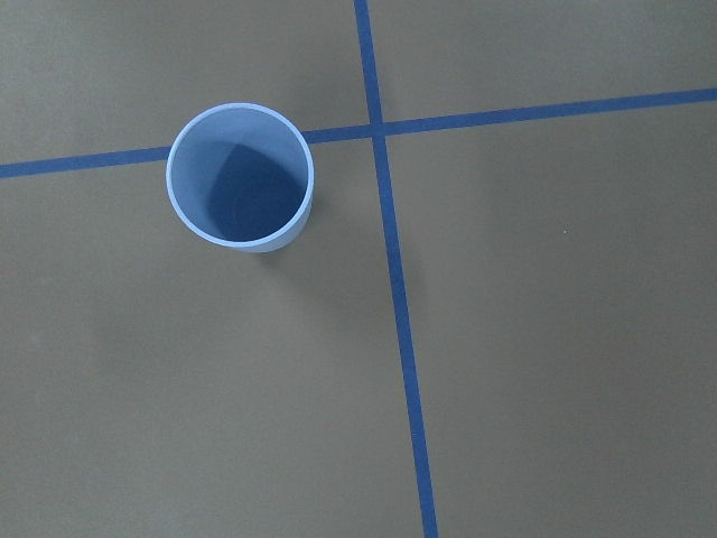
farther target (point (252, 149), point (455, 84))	point (455, 84)
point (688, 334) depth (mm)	395
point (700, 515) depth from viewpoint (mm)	387
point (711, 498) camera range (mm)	388
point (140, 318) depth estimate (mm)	380
